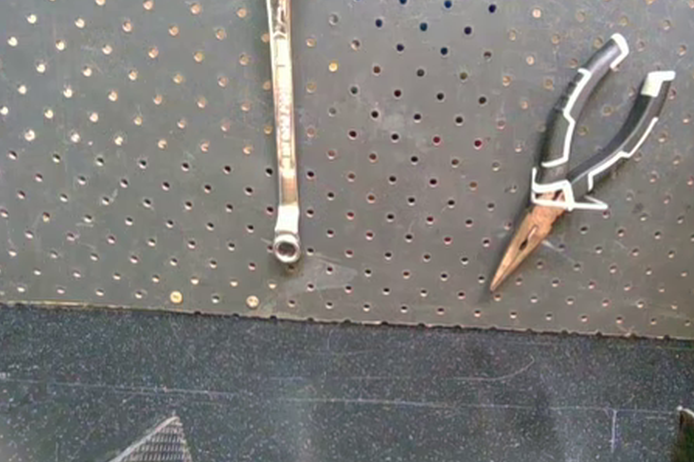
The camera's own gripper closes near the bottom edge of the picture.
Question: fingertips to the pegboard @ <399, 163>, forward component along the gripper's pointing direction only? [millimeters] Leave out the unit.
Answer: 241

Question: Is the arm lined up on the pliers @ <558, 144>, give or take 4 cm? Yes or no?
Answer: no

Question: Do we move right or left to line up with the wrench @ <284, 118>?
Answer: left

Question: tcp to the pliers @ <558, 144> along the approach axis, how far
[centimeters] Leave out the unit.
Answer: 24.2

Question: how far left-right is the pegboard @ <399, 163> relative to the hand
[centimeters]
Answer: left: 2.7

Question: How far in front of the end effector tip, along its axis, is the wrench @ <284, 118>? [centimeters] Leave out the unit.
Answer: 22.8

